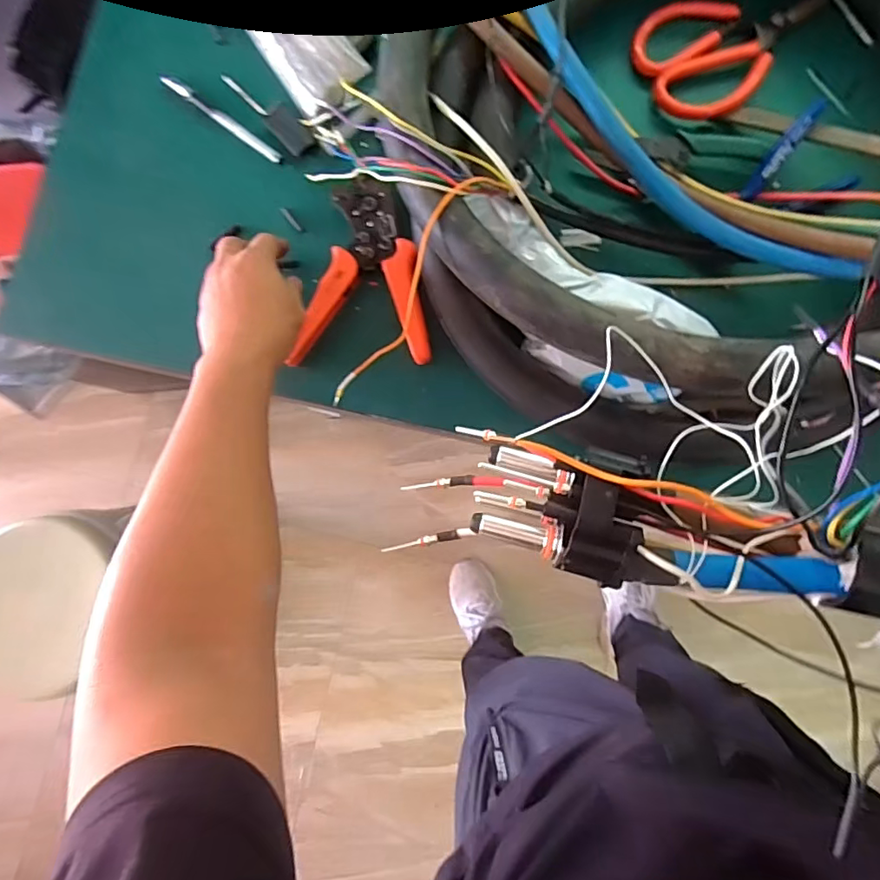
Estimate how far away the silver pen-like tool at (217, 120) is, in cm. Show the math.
Edge pixels: (162, 76), (281, 162)
Actual span across the view ≈ 13.9 cm
Span in pixels = √((281 - 162)² + (162 - 76)²) = 147 px
Focal length ≈ 550 px
Depth = focal length · actual span / span in pixels = 550 · 13.9 / 147 = 52.0 cm
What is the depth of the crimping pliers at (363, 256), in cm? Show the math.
Edge pixels: (389, 185), (290, 365)
Actual span across the view ≈ 17.9 cm
Span in pixels = √((389 - 290)² + (365 - 185)²) = 205 px
Depth = focal length · actual span / span in pixels = 550 · 17.9 / 205 = 48.0 cm
